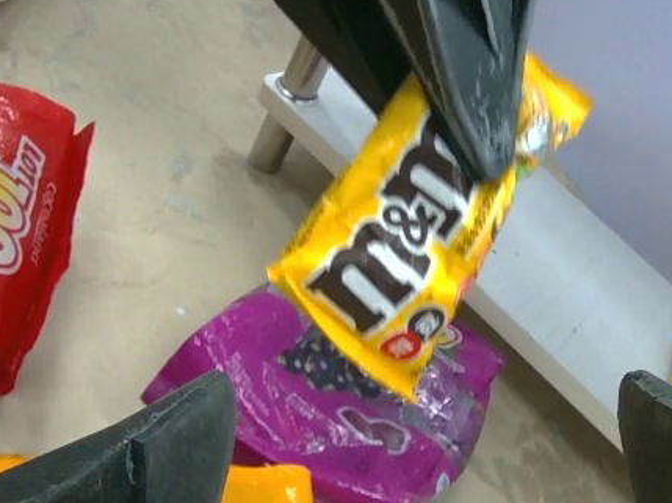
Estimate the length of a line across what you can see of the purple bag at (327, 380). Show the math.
True size ~ 13.7 cm
Opposite edges: (229, 308), (457, 475)
Size in pixels = sqrt((457 - 229)**2 + (475 - 308)**2) = 283 px
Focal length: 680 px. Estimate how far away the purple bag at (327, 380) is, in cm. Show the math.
Depth = focal length * true size / size in pixels = 680 * 13.7 / 283 = 32.9 cm
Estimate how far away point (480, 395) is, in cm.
38.1
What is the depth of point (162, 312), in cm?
37.6
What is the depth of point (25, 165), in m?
0.29
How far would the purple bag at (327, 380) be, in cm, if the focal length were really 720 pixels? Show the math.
Depth = focal length * true size / size in pixels = 720 * 13.7 / 283 = 34.9 cm
